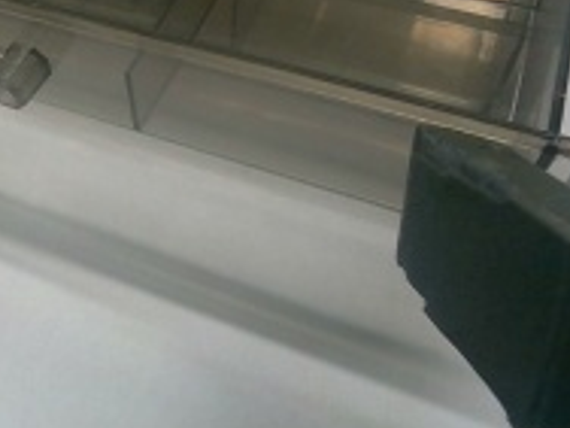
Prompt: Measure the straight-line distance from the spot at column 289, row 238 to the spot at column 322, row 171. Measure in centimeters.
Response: Roughly 4.2 centimeters

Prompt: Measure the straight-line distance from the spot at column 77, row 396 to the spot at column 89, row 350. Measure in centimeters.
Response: Roughly 1.1 centimeters

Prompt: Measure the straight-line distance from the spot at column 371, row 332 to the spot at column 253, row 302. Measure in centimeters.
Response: Roughly 2.7 centimeters

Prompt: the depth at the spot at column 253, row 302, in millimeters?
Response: Roughly 159 millimeters

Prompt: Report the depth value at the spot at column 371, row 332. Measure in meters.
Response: Roughly 0.158 meters

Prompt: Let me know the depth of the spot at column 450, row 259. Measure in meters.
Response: Roughly 0.095 meters

